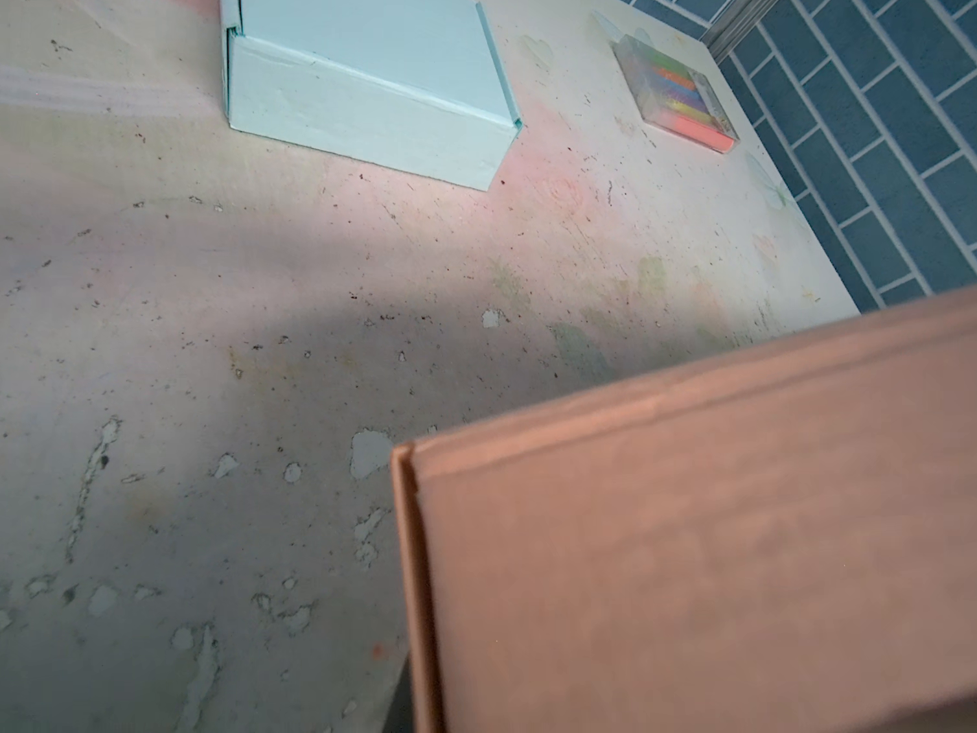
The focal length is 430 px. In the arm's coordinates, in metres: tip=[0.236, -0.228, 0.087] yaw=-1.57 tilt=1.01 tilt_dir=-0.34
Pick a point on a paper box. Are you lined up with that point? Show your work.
Paper box: at (365, 72)
Where the gripper would land if lowered straight down: (342, 626)
Offset right in the image ≈ -0.025 m (measured in the arm's xy plane; from this camera angle, the point appears right of the landing spot)
Offset up in the image ≈ 0.218 m
Image right, in the arm's axes = (cos(yaw), sin(yaw)) = (cos(-1.57), sin(-1.57)) = (0.001, -1.000)
Image up, in the arm's axes = (-sin(yaw), cos(yaw)) = (1.000, 0.001)
Move = offset right · image right + offset up · image up = -0.025 · (0.001, -1.000) + 0.218 · (1.000, 0.001) = (0.218, 0.025) m
New position = tip + move = (0.236, -0.228) + (0.218, 0.025) = (0.454, -0.203) m
Length of the move = √(0.218² + 0.025²) = 0.219 m
Lined up (within 0.02 m)? 0.219 ≥ 0.02, so no
